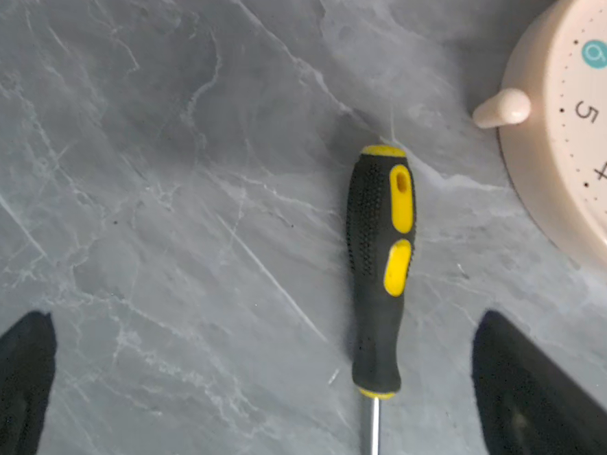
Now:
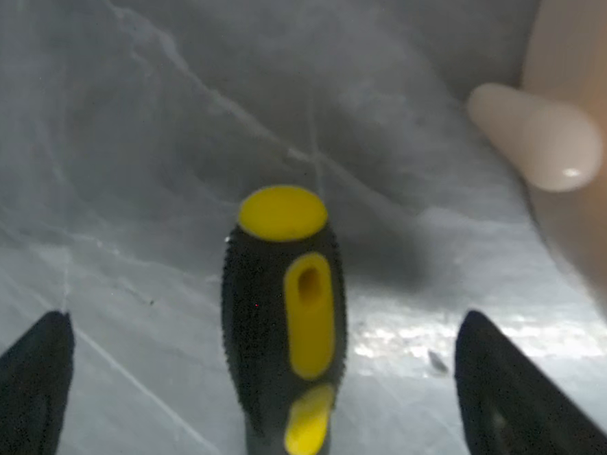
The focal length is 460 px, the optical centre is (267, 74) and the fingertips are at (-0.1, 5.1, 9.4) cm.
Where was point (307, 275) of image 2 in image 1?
[400, 176]
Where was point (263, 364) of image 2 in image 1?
[377, 221]
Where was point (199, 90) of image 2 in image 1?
[333, 101]
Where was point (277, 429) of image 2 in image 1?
[381, 268]
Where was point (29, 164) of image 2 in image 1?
[231, 136]
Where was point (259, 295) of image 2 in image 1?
[376, 182]
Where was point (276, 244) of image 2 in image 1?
[385, 157]
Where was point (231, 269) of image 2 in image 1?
[357, 173]
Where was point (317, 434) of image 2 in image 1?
[401, 277]
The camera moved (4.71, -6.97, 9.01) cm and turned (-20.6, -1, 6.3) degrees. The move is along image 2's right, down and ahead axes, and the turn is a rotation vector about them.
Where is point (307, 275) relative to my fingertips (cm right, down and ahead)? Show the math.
Match in image 1: (400, 176)
Lens distortion: small
Without the rotation = (400, 176) rotated by (20.6, 1, -6.3) degrees = (409, -7)
Shift in y = -7 - 275 = -282 px
Pixels from centre = -7 - 74 = -81 px
Depth = (focal length * move down - pixels from centre * move ahead) / shift = (460 * (-6.97) - (-81) * 9.01) / (-282) = (-3206.2 - (-729.81)) / (-282) = -2476.39 / (-282) = 8.8 cm
Right of the camera: about 0.8 cm
Down from the camera: about 3.6 cm
Offset = (right, down, depth) - fingertips = (0.8, 3.6, 8.8) - (-0.1, 5.1, 9.4) = (0.9, -1.5, -0.6) cm
Would the fingertips close on that exact spot? maybe
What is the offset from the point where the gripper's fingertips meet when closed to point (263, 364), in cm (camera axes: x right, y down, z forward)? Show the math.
Match in image 1: (377, 221)
Lens distortion: small
Without the rotation = (377, 221) rotated by (20.6, 1, -6.3) degrees = (387, 39)
Shift in y = 39 - 364 = -325 px
Pixels from centre = 39 - 74 = -35 px
Depth = (focal length * move down - pixels from centre * move ahead) / shift = (460 * (-6.97) - (-35) * 9.01) / (-325) = (-3206.2 - (-315.35)) / (-325) = -2890.85 / (-325) = 8.9 cm
Right of the camera: about -0.1 cm
Down from the camera: about 5.3 cm
Offset = (right, down, depth) - fingertips = (-0.1, 5.3, 8.9) - (-0.1, 5.1, 9.4) = (0.0, 0.2, -0.5) cm
Would the fingertips close on that exact spot? yes
